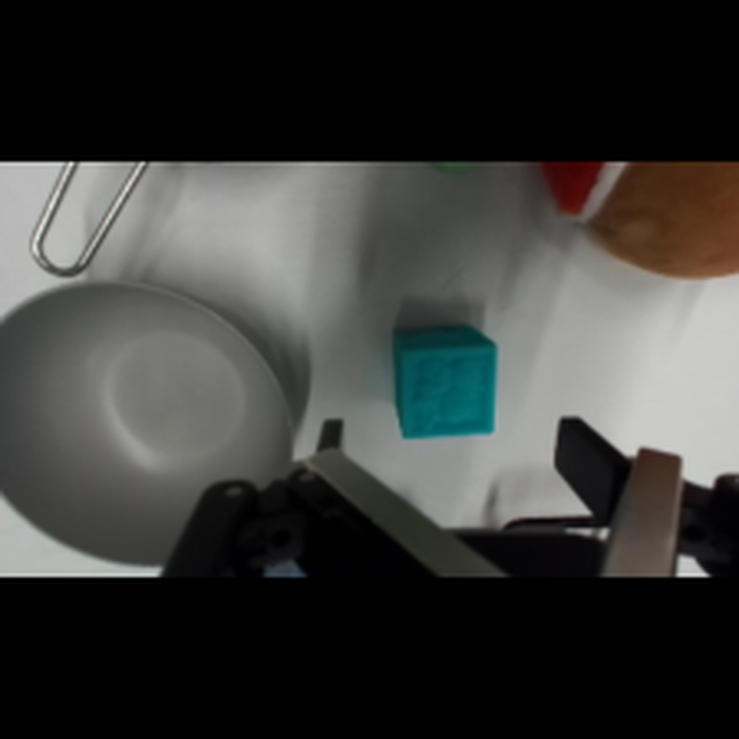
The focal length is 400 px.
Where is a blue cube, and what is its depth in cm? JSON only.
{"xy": [443, 377], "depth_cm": 23.3}
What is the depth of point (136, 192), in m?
0.24
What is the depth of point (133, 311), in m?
0.24
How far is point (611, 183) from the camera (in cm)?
18.7
